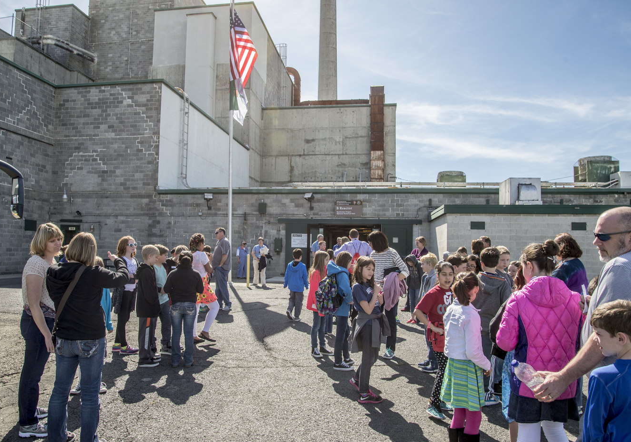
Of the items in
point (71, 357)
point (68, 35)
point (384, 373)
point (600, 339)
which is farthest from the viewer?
point (68, 35)

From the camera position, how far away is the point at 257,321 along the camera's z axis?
8473 mm

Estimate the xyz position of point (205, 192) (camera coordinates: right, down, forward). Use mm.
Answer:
(-5099, -1333, 18037)

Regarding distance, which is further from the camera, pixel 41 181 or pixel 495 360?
pixel 41 181

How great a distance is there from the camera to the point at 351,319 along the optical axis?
5532mm

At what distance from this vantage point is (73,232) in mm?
18555

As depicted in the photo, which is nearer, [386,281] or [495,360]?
[495,360]

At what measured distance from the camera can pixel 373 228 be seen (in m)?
19.0

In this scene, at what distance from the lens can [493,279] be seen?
15.4 feet

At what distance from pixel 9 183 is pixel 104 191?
3.64 m

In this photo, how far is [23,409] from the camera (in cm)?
357

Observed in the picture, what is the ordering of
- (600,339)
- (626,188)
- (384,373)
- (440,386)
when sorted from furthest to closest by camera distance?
(626,188)
(384,373)
(440,386)
(600,339)

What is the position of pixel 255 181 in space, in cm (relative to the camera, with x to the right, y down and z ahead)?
(-451, -292, 2902)

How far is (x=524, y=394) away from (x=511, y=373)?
215 millimetres

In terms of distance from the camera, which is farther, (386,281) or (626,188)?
(626,188)

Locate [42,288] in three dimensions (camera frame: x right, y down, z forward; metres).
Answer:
(-2.53, 0.63, 3.59)

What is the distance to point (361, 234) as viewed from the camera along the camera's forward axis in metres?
25.0

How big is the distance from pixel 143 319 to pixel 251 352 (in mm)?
1772

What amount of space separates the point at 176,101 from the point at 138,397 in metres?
17.6

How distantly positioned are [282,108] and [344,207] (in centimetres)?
1555

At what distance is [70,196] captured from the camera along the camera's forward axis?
1869 centimetres

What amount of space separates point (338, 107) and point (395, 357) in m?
26.5

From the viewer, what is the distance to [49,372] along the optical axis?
5.27 metres
